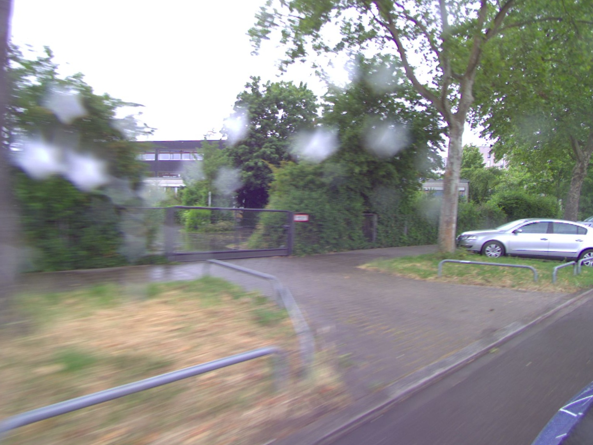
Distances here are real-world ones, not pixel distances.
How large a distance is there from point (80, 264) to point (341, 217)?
8482 millimetres

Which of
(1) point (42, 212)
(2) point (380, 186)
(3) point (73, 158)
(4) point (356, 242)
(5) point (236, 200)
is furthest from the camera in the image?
(5) point (236, 200)

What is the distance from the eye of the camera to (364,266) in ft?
33.5

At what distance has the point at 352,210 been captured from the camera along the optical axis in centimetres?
1404

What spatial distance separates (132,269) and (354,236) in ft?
27.4

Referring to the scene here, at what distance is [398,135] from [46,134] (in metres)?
10.2

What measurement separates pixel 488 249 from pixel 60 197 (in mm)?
12654

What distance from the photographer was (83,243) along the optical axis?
7534mm

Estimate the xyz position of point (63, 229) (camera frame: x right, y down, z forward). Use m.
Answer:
(-4.66, 0.14, 7.36)

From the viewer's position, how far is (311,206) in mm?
12552

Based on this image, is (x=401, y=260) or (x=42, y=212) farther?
(x=401, y=260)

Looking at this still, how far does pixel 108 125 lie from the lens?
7.89 meters

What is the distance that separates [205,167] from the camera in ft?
80.8

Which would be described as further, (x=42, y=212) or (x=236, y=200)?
(x=236, y=200)

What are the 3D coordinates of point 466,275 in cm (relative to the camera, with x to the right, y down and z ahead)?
(377, 115, 907)

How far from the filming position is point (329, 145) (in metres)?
14.6

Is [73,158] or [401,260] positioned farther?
[401,260]

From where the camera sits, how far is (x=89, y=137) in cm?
766

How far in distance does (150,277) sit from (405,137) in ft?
38.0

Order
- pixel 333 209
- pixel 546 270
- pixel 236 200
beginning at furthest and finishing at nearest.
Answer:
pixel 236 200, pixel 333 209, pixel 546 270

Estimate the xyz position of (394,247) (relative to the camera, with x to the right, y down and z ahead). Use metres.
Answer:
(3.73, 0.90, 15.31)

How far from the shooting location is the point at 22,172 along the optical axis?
7.03 metres

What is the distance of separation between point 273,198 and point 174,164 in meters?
54.1
